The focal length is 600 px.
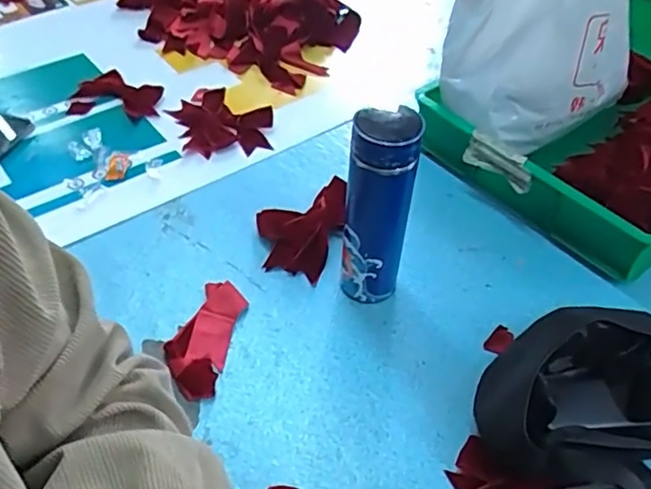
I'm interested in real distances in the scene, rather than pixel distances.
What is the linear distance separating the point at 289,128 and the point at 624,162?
1.445 ft

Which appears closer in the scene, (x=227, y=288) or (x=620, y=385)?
(x=620, y=385)

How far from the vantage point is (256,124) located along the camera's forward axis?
0.867 metres

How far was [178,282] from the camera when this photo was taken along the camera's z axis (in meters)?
0.680

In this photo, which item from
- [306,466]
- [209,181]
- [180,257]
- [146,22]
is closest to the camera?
[306,466]

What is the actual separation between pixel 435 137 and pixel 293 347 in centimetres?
35.5

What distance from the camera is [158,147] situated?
835 millimetres

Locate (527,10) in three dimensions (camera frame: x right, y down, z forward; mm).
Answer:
(237, -275, 705)

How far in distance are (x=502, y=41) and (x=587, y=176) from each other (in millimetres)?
195

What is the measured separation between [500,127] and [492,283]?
0.687 feet

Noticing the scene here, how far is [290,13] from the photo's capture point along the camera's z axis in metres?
1.002

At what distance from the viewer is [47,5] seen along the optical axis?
3.587 feet

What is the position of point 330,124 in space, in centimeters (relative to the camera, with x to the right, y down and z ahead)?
(0.7, -17.3, 86.5)

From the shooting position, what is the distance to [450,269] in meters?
0.701

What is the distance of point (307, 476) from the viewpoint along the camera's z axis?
533 mm

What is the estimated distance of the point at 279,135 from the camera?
0.859 m

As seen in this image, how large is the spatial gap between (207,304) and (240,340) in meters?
0.058

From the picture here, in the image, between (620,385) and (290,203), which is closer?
(620,385)

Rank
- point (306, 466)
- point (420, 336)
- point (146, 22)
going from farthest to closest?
point (146, 22) → point (420, 336) → point (306, 466)

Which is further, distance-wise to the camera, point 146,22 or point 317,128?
point 146,22

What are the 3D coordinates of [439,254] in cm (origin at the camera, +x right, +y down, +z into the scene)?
(13.6, 1.2, 72.0)

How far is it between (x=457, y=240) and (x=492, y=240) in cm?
4.4

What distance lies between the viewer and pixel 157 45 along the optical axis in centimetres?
100.5
